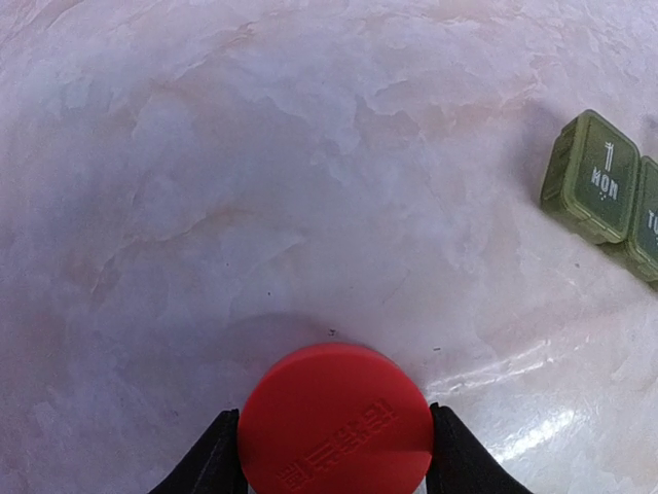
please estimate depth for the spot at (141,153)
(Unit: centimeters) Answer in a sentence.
In camera coordinates, the spot at (141,153) has a depth of 11.3 cm.
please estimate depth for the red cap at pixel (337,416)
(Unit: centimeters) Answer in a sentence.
In camera coordinates, the red cap at pixel (337,416) has a depth of 8.3 cm.
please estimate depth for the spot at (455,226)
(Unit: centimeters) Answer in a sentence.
In camera coordinates, the spot at (455,226) has a depth of 11.1 cm.
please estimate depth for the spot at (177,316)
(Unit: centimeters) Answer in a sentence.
In camera coordinates, the spot at (177,316) has a depth of 10.4 cm.
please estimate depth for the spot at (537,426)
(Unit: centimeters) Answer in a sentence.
In camera coordinates, the spot at (537,426) has a depth of 10.1 cm.
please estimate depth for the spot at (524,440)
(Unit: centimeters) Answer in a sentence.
In camera coordinates, the spot at (524,440) has a depth of 10.0 cm.
